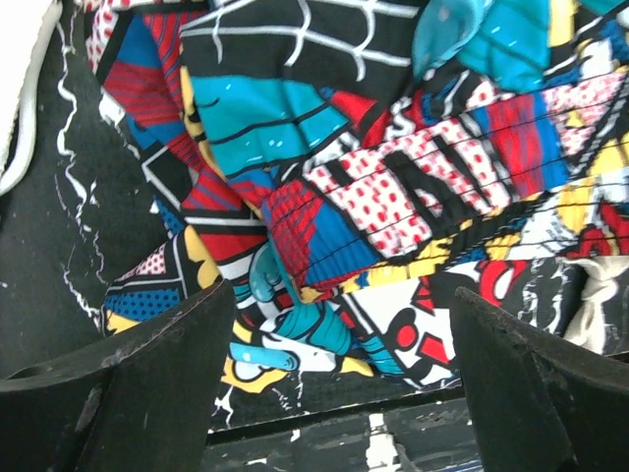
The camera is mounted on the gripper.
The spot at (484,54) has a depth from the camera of 16.1 cm.
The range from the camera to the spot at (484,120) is 16.1 cm.
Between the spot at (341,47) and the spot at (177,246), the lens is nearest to the spot at (341,47).
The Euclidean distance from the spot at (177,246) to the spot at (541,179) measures 15.6 cm.
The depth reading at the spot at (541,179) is 16.7 cm.
